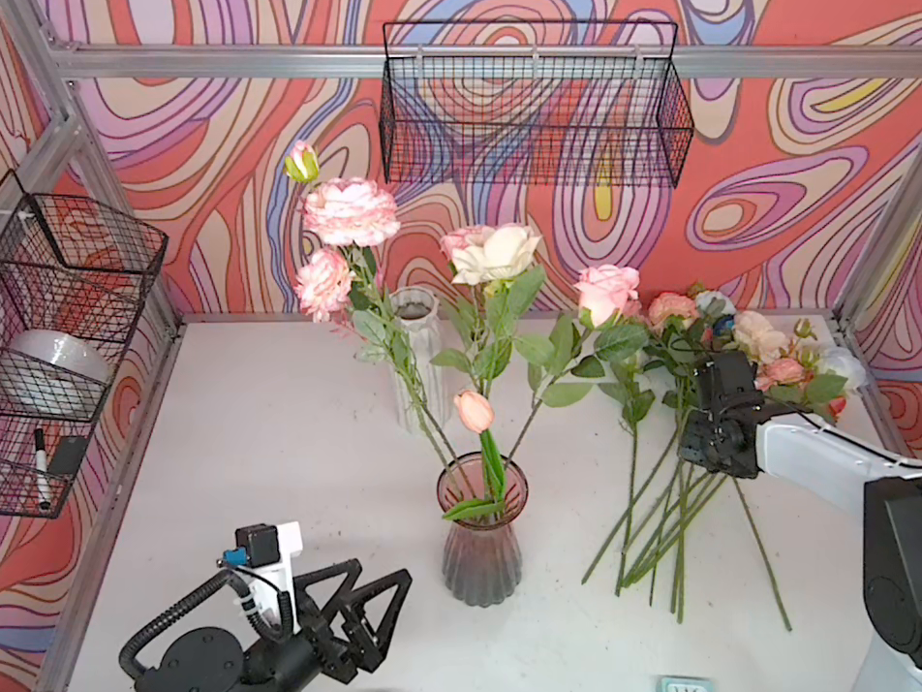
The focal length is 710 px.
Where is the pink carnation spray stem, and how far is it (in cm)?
(344, 218), 57.9 cm
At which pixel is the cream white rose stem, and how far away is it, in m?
(492, 261), 0.689 m
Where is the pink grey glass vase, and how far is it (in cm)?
(483, 496), 80.3 cm
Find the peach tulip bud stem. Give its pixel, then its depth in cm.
(476, 410), 72.5 cm
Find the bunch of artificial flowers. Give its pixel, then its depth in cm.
(787, 369), 108.5 cm
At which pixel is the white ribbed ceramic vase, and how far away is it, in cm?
(428, 399), 75.5 cm
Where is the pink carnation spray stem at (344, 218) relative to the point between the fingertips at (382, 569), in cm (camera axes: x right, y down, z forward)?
-1.8, -31.1, -9.6
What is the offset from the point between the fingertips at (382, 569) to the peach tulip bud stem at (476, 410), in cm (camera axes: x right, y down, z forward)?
8.9, -14.9, 5.0
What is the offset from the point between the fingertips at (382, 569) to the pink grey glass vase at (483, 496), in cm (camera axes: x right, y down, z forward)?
9.8, -4.9, 12.7
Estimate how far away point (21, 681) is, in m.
0.851
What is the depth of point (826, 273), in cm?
124.5
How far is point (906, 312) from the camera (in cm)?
113.3
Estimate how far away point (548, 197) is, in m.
1.115
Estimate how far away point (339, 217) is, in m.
0.579
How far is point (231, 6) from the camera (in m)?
0.891
